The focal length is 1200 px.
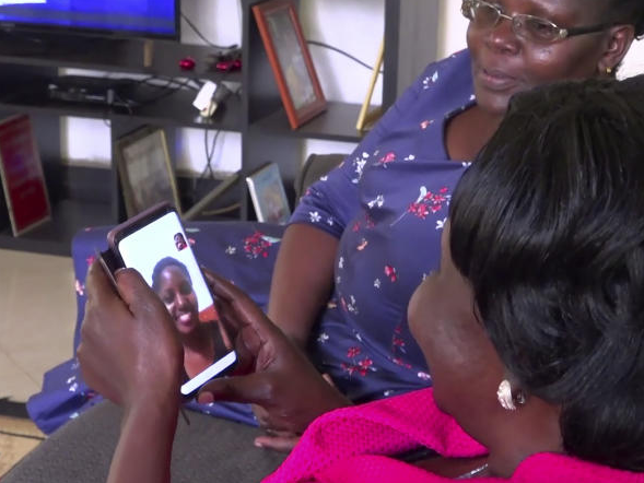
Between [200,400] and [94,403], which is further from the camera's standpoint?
[94,403]

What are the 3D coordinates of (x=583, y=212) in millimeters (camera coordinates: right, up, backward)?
(150, 17, -692)

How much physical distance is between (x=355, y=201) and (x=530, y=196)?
1026 mm

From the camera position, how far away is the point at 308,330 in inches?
66.7

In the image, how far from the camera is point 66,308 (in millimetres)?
3065

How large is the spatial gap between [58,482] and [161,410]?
18.0 inches

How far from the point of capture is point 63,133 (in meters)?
3.72

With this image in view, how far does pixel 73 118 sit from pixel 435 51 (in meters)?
1.14

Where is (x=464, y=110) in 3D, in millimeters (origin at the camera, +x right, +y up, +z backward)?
(188, 172, -1589)

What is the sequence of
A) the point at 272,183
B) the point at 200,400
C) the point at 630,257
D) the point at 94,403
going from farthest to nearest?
the point at 272,183, the point at 94,403, the point at 200,400, the point at 630,257

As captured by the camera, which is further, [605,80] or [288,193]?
[288,193]

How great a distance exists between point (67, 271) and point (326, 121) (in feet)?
2.71

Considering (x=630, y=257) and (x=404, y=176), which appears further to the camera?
(x=404, y=176)

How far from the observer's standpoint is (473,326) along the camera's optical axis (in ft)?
2.83

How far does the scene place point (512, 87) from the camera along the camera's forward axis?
1497 millimetres

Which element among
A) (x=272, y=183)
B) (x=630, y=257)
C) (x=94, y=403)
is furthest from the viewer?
(x=272, y=183)

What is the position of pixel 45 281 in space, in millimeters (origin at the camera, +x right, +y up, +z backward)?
(-744, -107, -3240)

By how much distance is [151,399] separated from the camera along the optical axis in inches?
41.0

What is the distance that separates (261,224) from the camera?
1984 millimetres

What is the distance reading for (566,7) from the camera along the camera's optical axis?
56.6 inches

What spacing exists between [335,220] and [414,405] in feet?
2.29

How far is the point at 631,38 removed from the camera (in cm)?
150

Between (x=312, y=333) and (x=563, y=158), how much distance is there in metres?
1.02
